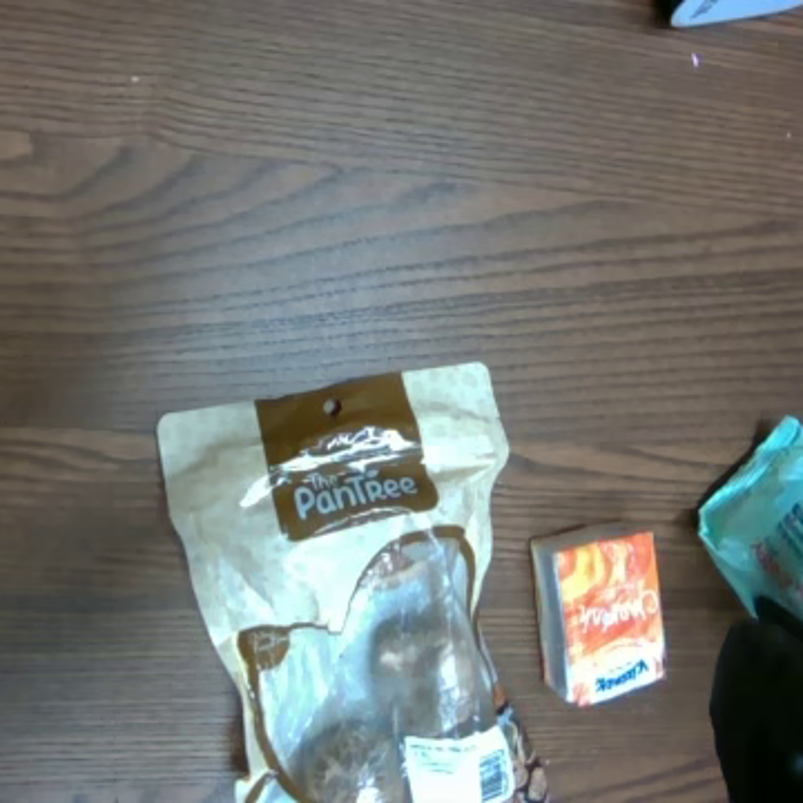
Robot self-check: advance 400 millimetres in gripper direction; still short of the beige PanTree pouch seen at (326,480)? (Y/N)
N
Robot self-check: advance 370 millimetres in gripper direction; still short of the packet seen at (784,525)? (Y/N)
N
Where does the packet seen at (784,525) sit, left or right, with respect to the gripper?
right
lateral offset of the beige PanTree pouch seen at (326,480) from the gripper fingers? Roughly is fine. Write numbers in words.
four millimetres right
